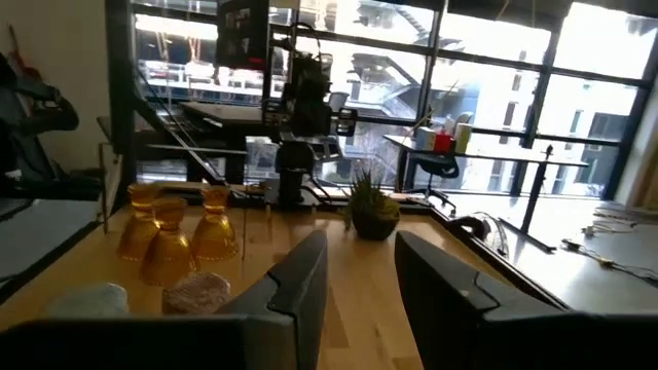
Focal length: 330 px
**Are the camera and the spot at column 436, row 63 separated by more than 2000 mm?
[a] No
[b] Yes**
b

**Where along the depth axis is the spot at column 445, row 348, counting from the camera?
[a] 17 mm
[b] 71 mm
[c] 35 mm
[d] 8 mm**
b

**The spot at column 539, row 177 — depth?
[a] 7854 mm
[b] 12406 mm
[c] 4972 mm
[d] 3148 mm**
d

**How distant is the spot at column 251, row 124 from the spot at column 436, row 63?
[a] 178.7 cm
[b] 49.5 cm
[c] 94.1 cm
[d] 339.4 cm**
d

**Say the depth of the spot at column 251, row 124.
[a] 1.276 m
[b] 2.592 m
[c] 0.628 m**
a

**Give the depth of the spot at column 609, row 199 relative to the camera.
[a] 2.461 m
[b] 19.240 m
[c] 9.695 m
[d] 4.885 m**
d

